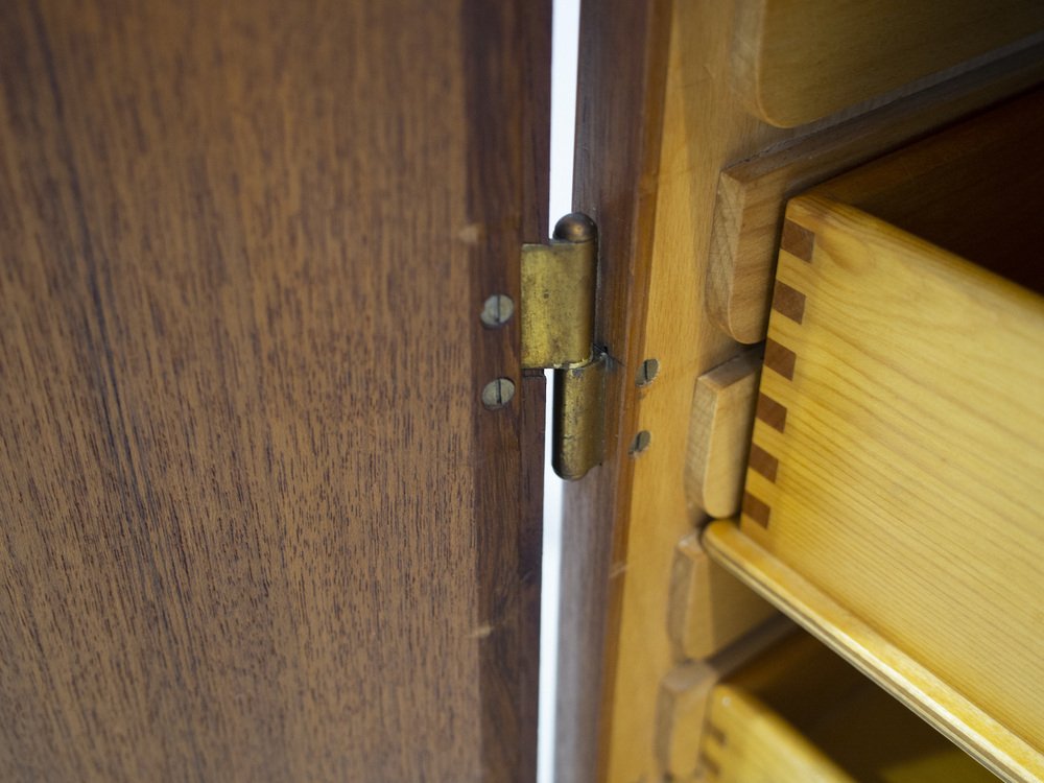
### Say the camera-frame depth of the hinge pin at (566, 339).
38.8 centimeters

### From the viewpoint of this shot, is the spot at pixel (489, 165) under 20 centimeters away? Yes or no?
No

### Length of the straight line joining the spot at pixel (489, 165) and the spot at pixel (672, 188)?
5.0 centimeters

